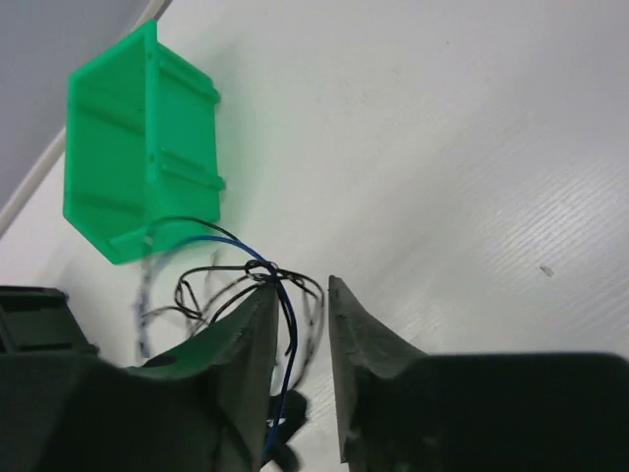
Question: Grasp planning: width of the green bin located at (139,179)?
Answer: 0.131 metres

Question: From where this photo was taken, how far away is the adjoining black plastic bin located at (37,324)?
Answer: 0.390 metres

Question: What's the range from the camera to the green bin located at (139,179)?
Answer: 0.395 metres

